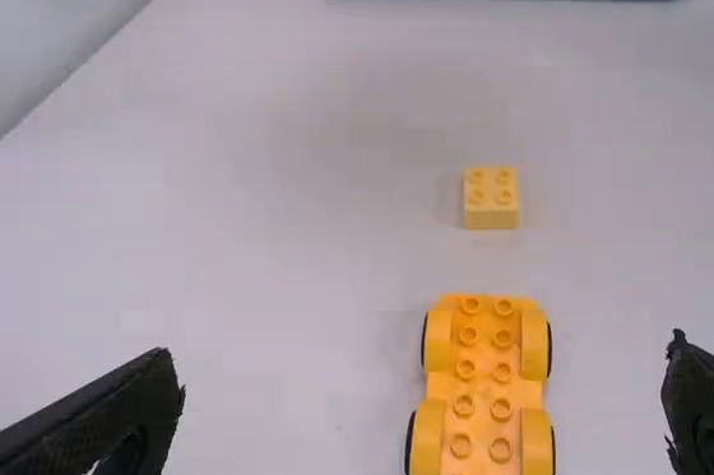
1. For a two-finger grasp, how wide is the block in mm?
32
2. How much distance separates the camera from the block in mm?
297
